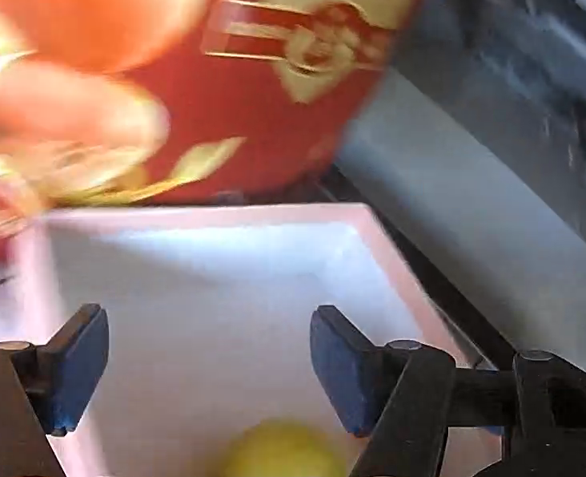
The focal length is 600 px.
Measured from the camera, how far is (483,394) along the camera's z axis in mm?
89

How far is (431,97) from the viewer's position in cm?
37.0

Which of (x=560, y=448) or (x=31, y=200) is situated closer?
(x=560, y=448)

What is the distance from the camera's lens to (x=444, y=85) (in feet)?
1.18

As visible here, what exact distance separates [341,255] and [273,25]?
152mm

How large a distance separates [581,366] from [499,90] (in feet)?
0.61

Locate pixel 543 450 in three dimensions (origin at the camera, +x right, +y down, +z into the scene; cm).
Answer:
(3.3, 2.8, 7.0)

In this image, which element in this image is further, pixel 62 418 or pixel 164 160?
pixel 164 160

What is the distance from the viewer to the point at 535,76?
0.36 metres

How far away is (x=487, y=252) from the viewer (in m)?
0.37

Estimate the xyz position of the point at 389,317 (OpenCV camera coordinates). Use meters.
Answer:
(0.052, 0.042, 0.319)

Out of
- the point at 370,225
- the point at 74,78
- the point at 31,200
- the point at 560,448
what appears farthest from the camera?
the point at 370,225

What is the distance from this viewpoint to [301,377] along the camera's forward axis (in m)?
0.31

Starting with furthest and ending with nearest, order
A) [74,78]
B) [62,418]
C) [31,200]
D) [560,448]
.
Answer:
[31,200] → [74,78] → [62,418] → [560,448]

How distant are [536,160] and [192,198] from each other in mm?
202

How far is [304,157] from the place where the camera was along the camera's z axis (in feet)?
1.10

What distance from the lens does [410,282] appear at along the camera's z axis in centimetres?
31.6

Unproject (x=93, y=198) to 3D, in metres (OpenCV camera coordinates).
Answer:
(-0.091, -0.018, 0.265)

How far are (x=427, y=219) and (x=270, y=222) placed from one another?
12.7 cm

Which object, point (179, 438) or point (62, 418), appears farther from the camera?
point (179, 438)

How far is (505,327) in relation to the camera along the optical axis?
0.37m

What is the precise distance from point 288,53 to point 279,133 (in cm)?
4.9

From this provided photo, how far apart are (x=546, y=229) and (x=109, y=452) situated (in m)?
0.27
